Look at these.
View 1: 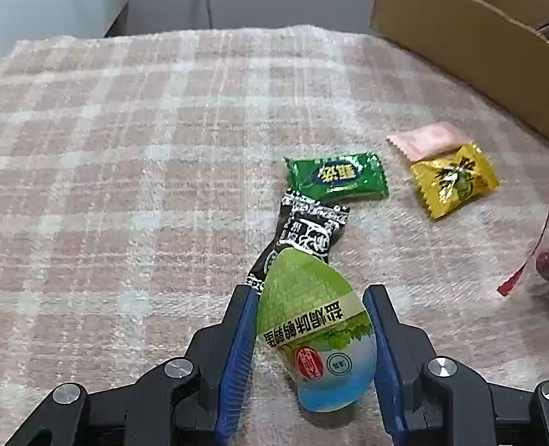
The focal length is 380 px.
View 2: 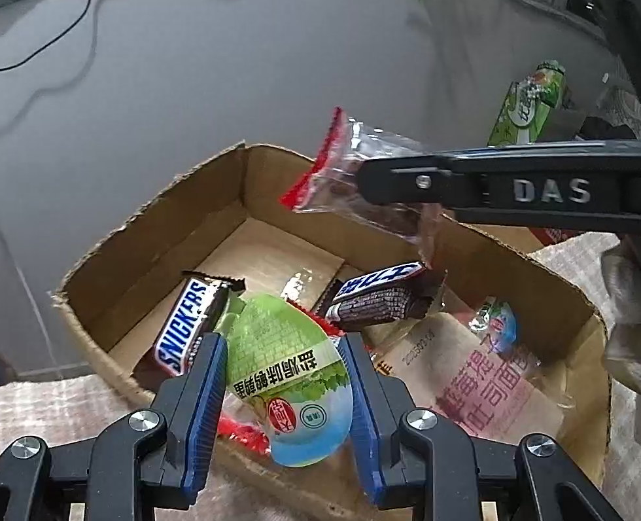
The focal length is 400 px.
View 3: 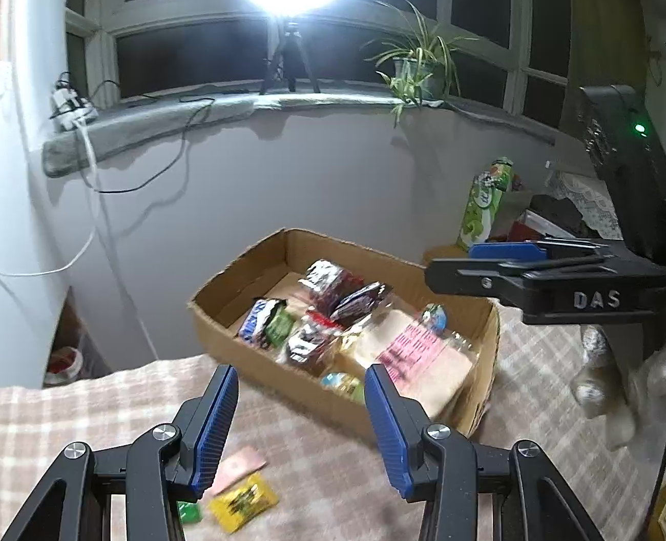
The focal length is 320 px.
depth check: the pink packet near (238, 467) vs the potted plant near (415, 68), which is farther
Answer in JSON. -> {"value": "potted plant"}
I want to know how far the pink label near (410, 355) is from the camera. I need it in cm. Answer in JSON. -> {"value_cm": 25.3}
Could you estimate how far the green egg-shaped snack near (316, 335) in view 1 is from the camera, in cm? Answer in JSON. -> {"value_cm": 10.5}
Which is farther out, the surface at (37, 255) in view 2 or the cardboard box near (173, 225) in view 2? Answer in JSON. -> {"value": "surface at (37, 255) in view 2"}
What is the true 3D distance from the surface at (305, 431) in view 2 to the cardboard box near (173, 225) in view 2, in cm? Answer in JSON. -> {"value_cm": 15.9}
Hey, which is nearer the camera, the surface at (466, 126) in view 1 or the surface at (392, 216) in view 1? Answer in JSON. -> {"value": "surface at (392, 216) in view 1"}
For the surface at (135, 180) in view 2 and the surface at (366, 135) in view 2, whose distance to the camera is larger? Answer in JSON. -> {"value": "surface at (135, 180) in view 2"}
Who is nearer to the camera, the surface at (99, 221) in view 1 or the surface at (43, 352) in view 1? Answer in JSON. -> {"value": "surface at (43, 352) in view 1"}
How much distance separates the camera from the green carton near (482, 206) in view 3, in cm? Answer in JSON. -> {"value_cm": 87.3}
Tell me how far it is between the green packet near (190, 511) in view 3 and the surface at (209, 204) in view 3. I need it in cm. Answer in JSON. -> {"value_cm": 55.9}
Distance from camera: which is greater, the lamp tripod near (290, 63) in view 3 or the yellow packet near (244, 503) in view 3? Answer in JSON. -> {"value": "lamp tripod"}
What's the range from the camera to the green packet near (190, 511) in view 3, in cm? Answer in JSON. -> {"value_cm": 15.9}
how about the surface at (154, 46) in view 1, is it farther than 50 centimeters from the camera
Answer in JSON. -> {"value": false}
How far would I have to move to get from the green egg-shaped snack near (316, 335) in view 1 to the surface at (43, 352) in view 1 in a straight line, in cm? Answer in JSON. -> {"value_cm": 10.1}
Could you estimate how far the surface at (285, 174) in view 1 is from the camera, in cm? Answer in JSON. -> {"value_cm": 17.3}
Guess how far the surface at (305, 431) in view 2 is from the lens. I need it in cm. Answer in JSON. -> {"value_cm": 10.1}
